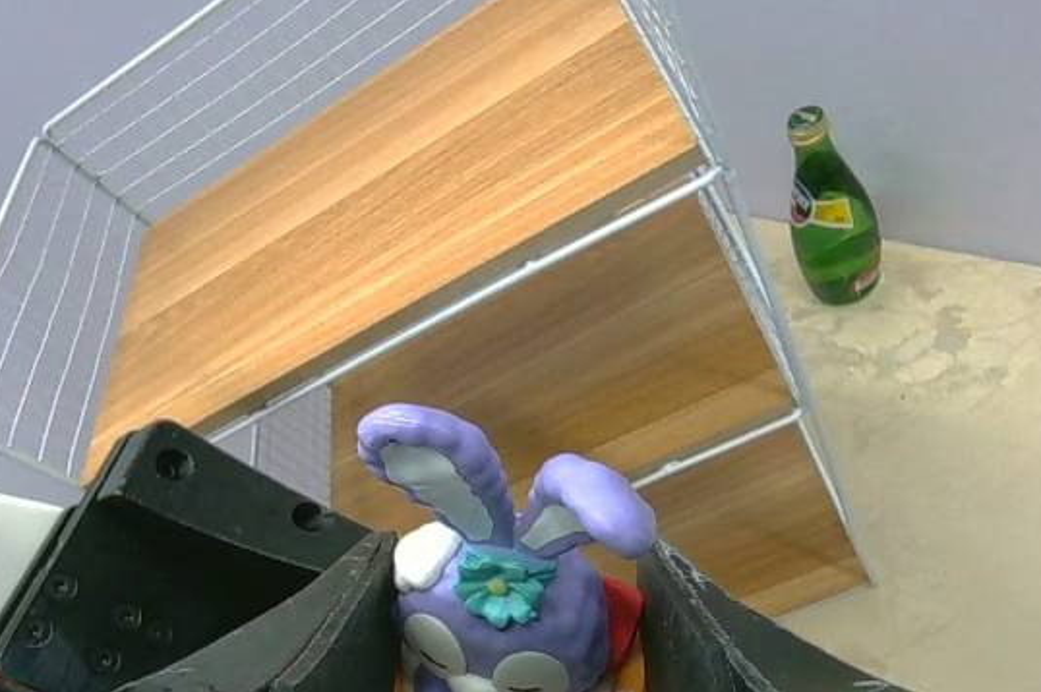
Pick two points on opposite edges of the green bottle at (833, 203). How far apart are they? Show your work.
Physical size ≈ 6.0 cm
Endpoints: (790, 212), (868, 196)
Size in the image = √((868 − 790)² + (212 − 196)²) = 80 px
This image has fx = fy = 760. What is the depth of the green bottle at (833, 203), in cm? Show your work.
Depth = focal length × physical size / size in the image = 760 × 6.0 / 80 = 57.0 cm
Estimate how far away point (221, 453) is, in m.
0.18
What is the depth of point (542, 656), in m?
0.12
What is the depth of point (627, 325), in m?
0.45
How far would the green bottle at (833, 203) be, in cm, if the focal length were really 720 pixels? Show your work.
Depth = focal length × physical size / size in the image = 720 × 6.0 / 80 = 54.0 cm
